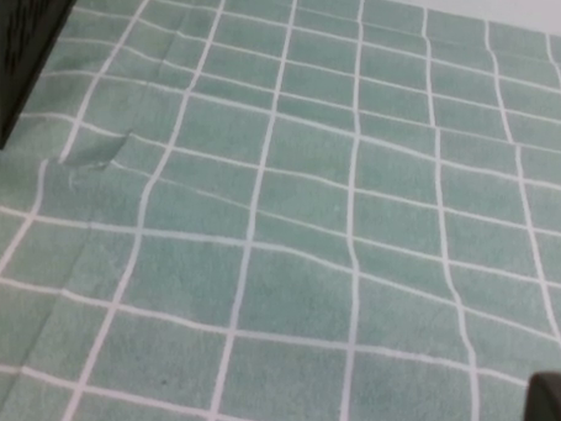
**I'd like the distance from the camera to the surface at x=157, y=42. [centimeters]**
Maybe 43.4 centimeters.

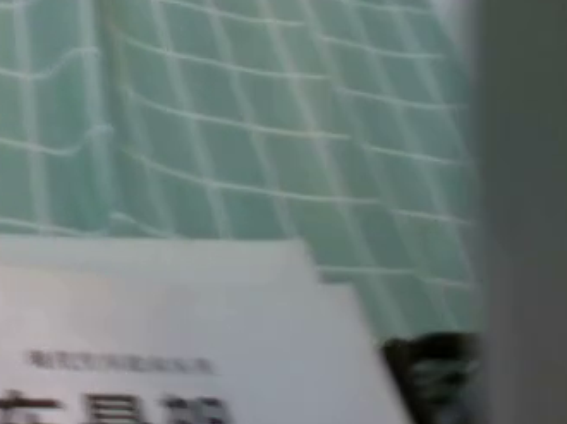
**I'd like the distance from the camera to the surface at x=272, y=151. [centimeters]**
Maybe 58.1 centimeters.

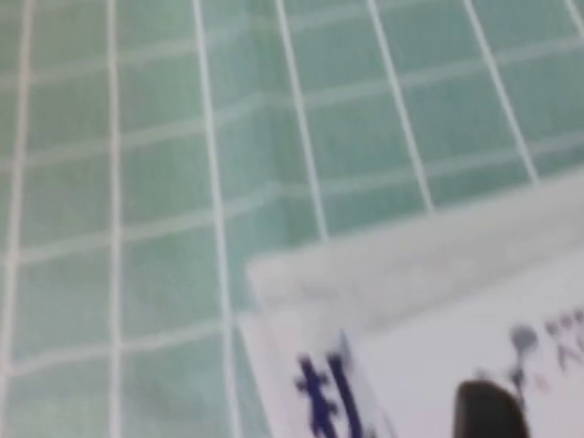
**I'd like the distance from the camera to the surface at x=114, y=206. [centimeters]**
Maybe 36.2 centimeters.

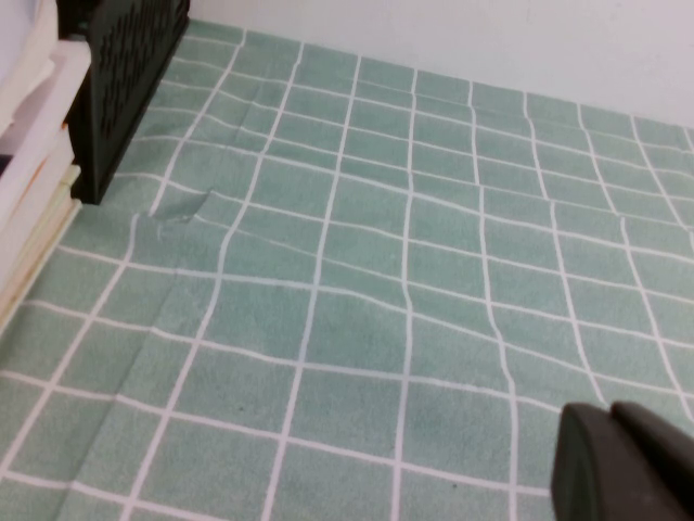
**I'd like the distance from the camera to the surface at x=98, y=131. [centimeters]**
Maybe 31.6 centimeters.

